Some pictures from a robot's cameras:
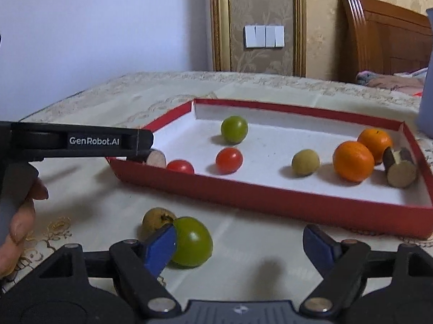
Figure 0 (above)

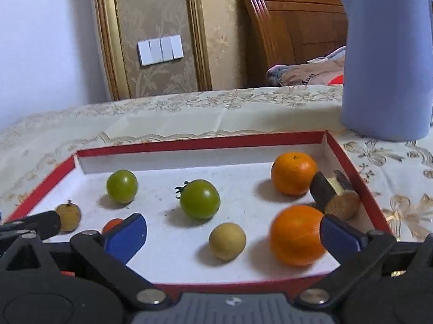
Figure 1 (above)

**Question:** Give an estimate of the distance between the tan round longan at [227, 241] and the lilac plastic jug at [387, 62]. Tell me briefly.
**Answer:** 30.1 centimetres or so.

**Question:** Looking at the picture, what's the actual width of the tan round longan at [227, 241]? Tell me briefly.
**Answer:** About 2.8 centimetres across.

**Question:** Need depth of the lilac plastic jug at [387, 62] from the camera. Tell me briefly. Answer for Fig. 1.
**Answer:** 31.3 centimetres or so.

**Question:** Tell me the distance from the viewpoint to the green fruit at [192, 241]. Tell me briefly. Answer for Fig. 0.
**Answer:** 16.6 centimetres.

